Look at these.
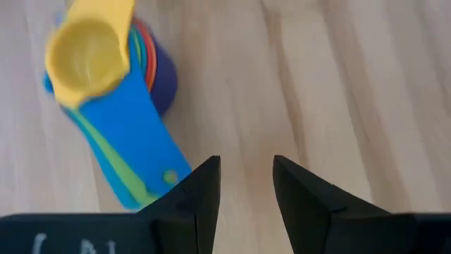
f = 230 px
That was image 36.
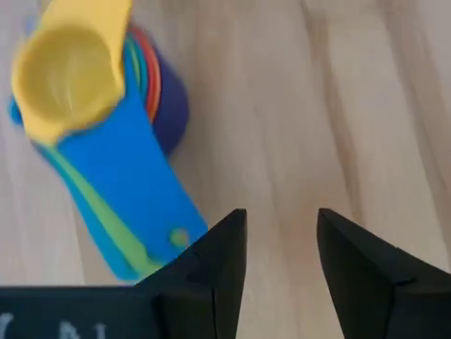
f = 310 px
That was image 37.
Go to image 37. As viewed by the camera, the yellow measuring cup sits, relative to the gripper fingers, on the left.
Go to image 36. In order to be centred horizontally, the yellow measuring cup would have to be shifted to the right.
